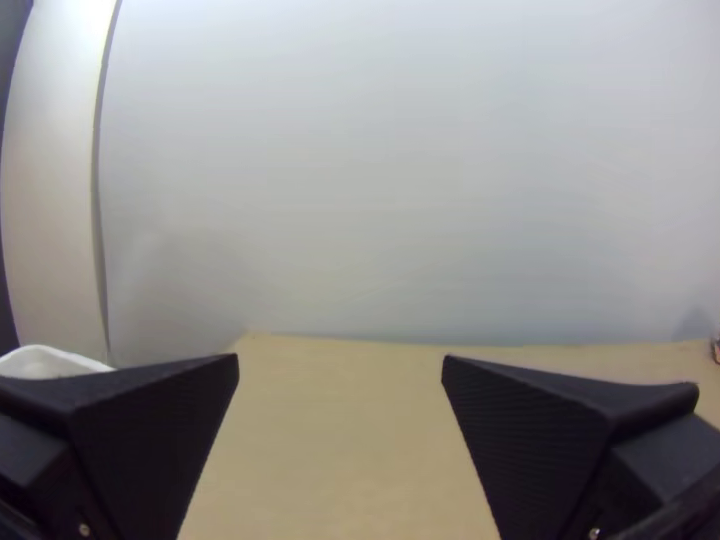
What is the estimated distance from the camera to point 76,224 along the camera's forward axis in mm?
595

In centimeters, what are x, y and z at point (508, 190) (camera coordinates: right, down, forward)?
(25.8, -13.8, 54.9)

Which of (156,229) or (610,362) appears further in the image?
(156,229)

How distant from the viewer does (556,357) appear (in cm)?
50.3

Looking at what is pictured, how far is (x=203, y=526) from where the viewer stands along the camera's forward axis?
7.34 inches

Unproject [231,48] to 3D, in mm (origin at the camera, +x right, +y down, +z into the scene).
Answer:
(-234, -421, 520)

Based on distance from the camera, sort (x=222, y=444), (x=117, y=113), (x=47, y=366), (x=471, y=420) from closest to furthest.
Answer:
1. (x=471, y=420)
2. (x=222, y=444)
3. (x=47, y=366)
4. (x=117, y=113)

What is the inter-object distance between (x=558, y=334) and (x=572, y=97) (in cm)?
45.9

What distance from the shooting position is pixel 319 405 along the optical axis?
377mm

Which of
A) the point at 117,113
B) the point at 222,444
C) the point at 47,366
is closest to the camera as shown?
the point at 222,444

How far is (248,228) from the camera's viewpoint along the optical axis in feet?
1.89

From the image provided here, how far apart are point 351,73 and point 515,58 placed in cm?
30.7

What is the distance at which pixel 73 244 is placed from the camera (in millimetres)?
605

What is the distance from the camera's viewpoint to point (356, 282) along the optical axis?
0.59 metres

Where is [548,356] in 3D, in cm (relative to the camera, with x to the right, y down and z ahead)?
(31.9, 14.3, 50.6)

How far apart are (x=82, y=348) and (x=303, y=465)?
0.76 m

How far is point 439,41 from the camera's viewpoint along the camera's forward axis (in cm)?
50.6

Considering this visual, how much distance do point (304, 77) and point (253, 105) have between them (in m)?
0.10

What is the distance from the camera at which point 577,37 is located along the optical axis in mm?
479

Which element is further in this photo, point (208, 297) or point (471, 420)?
point (208, 297)

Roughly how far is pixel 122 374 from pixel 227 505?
232 millimetres

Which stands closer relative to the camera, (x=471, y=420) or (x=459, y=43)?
(x=471, y=420)

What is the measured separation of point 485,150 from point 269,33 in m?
0.45
